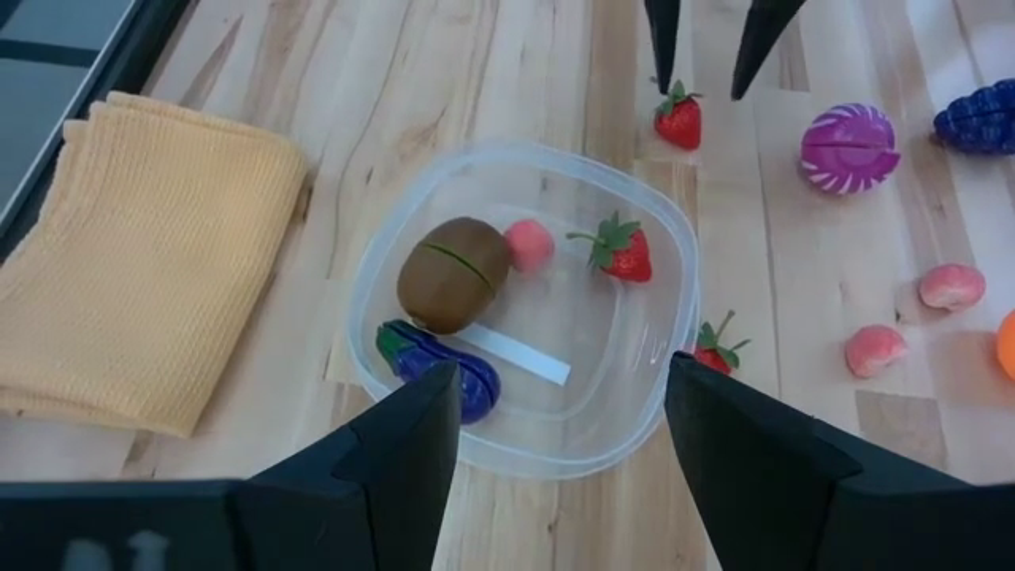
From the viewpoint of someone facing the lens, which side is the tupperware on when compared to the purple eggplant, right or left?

left

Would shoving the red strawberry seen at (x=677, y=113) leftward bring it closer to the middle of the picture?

yes

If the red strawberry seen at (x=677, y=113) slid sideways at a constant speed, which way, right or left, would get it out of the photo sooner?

right

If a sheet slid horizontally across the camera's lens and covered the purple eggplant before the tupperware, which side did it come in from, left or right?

left

